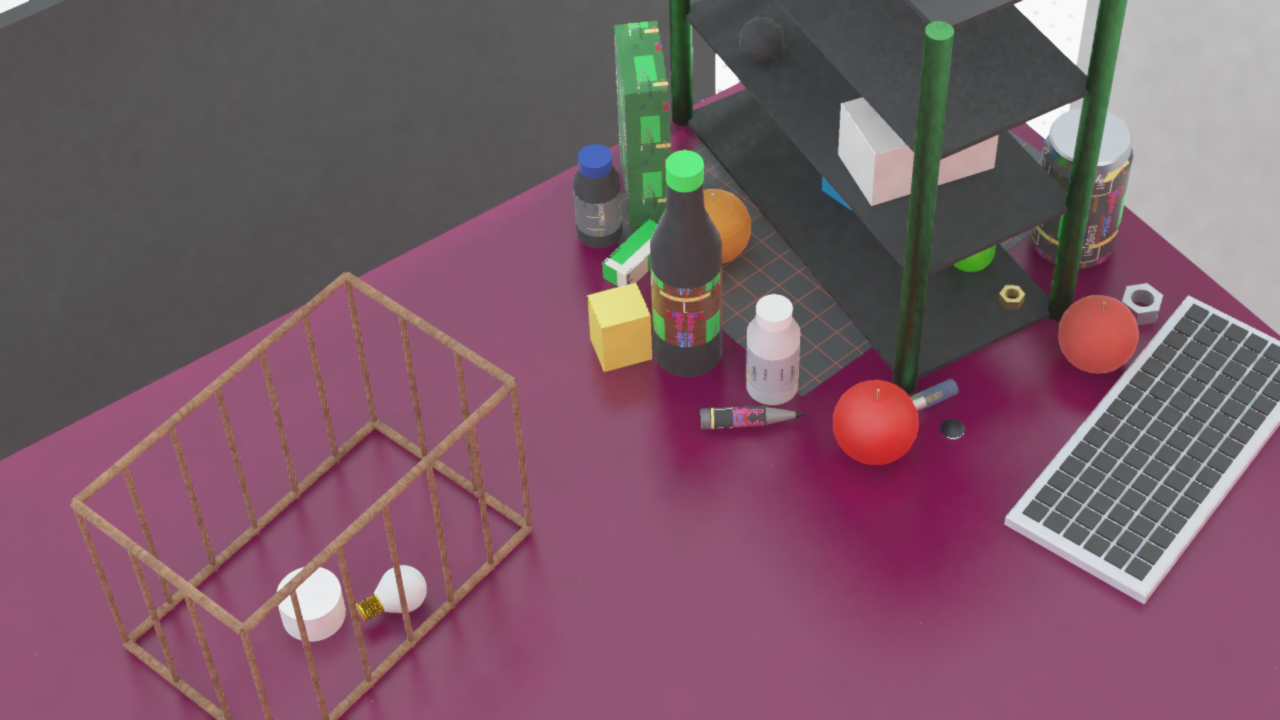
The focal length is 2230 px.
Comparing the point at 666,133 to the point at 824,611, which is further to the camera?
the point at 666,133

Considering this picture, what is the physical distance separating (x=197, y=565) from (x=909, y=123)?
67.8cm

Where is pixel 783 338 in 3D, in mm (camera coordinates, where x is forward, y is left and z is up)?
(1861, -120, 18)

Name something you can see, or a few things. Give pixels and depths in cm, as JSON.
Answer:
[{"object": "bottle", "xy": [773, 352], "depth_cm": 186.4}, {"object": "marker", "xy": [743, 416], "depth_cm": 189.1}]

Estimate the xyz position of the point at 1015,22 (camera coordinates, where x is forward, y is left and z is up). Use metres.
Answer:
(1.819, -0.306, 0.275)

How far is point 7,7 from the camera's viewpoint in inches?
137.12

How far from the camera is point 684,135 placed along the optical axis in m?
2.13

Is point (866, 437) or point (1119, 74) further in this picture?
point (1119, 74)

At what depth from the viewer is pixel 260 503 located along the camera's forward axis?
1.87 m

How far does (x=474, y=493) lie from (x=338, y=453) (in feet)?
0.41

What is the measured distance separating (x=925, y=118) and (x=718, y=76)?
1684mm

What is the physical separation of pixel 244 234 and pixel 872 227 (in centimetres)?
79.1

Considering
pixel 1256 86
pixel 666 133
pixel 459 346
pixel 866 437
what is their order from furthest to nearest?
pixel 1256 86 > pixel 666 133 > pixel 866 437 > pixel 459 346

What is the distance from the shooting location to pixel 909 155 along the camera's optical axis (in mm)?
1845

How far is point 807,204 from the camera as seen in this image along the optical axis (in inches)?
81.22

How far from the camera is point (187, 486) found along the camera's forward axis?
5.689ft

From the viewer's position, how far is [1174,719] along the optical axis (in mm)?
1709

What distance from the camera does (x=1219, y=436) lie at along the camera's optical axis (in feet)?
6.11
